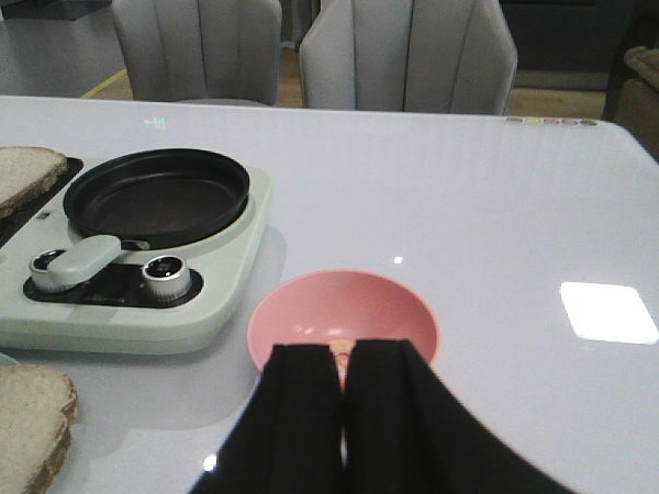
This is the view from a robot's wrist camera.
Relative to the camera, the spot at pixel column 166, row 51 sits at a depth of 164.2cm.
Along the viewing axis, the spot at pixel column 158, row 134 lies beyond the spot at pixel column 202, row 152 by 23.0cm.
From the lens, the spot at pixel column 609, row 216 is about 60.4cm away.
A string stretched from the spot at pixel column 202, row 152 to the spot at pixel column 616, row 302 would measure 42.0cm.
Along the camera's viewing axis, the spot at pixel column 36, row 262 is 39.9cm out.
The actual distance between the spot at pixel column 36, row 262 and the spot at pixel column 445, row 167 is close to 49.1cm.
